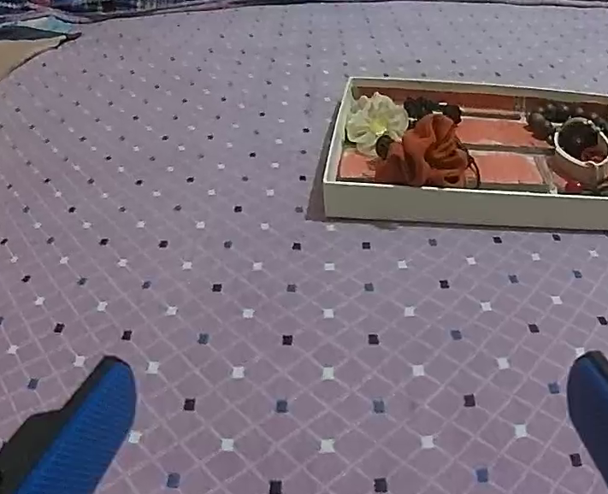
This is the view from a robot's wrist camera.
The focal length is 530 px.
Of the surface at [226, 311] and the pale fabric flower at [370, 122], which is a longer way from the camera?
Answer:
pale fabric flower at [370, 122]
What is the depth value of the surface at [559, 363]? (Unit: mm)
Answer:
294
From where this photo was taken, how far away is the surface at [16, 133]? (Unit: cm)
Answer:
60.8
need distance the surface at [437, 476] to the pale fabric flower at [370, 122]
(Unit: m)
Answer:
0.365
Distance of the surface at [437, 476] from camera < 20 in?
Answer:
Yes
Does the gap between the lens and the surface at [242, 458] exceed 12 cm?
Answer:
Yes
